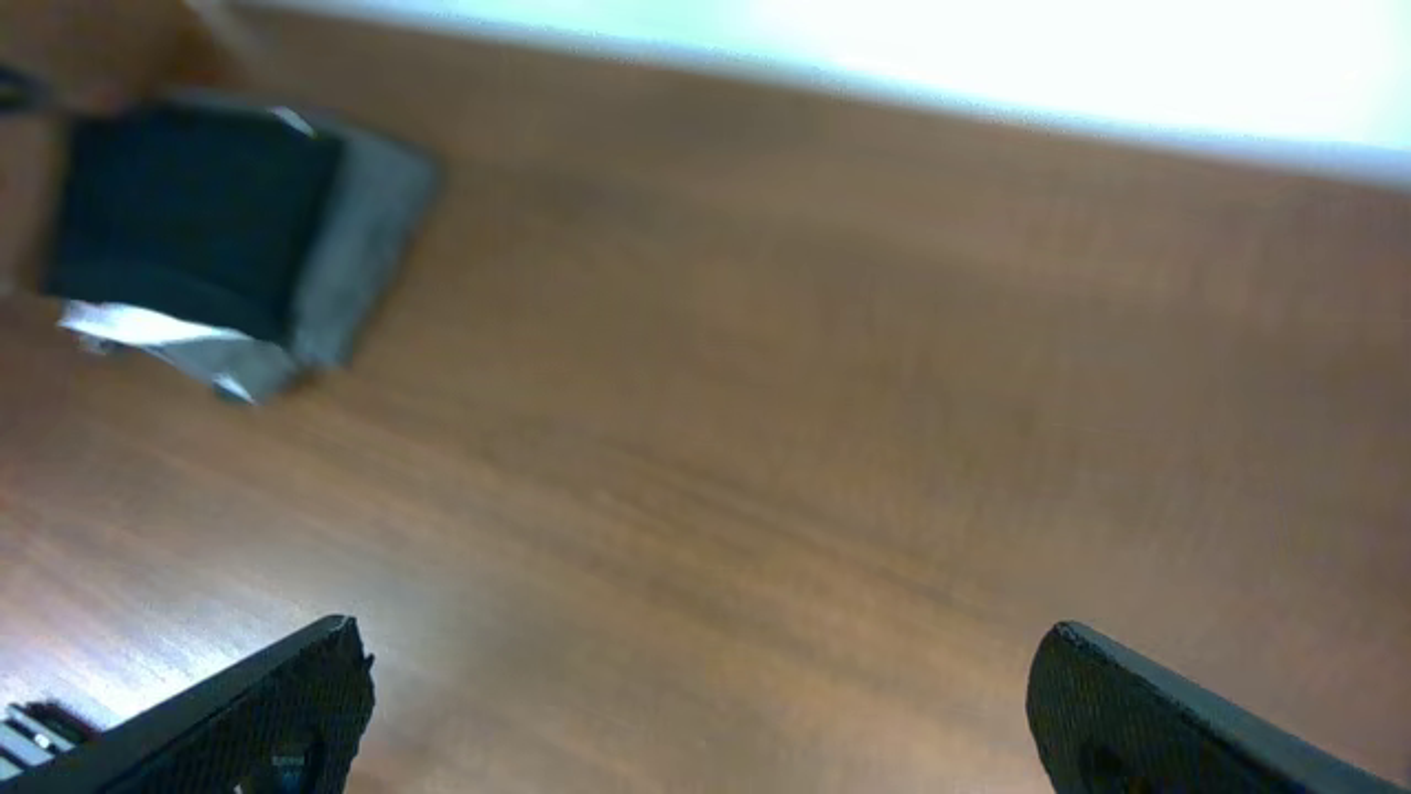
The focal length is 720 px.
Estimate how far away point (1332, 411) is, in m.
0.48
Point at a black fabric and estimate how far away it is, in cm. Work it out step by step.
Location: (199, 186)
Edge pixels: (67, 185), (311, 236)
Span in pixels = sqrt((311 - 67)^2 + (236 - 185)^2) = 249 px
Actual span ≈ 22.6 cm
Distance from the camera = focal length * actual span / span in pixels = 720 * 22.6 / 249 = 65.3 cm
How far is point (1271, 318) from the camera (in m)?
0.51
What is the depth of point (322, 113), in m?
0.78
